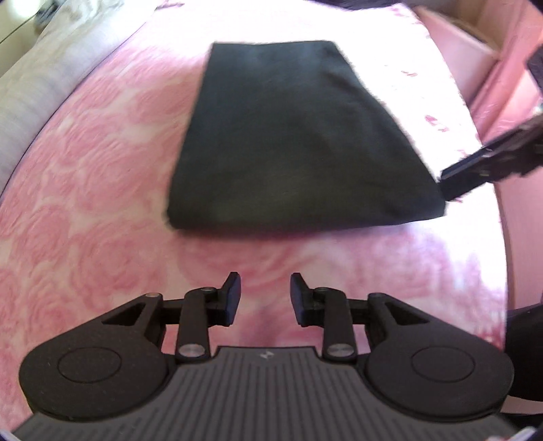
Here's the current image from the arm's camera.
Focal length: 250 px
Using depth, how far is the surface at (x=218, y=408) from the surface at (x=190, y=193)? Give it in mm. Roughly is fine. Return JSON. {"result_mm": 212}
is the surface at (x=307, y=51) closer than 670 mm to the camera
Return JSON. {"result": true}
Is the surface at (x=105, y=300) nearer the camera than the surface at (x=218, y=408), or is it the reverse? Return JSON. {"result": "surface at (x=218, y=408)"}
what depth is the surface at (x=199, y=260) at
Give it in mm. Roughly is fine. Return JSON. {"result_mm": 235}
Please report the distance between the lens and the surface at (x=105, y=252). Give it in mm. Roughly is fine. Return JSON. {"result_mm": 243}
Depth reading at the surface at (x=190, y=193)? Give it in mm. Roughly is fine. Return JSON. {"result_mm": 233}
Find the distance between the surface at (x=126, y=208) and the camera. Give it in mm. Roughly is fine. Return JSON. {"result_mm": 266}
